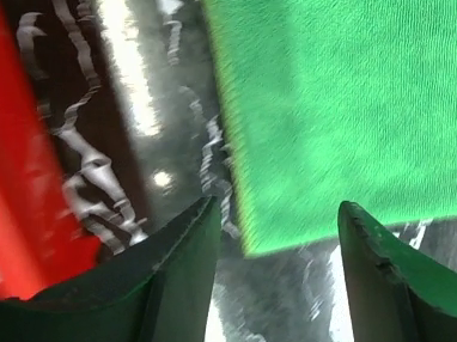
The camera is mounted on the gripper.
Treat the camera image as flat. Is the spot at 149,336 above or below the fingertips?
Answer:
The spot at 149,336 appears below the fingertips in the camera image.
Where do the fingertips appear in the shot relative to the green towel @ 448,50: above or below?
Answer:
In the shot, the fingertips are below the green towel @ 448,50.
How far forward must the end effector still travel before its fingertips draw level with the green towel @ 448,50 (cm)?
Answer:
8.1cm or so.
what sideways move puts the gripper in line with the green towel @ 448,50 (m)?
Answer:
For the green towel @ 448,50: 0.071m right.
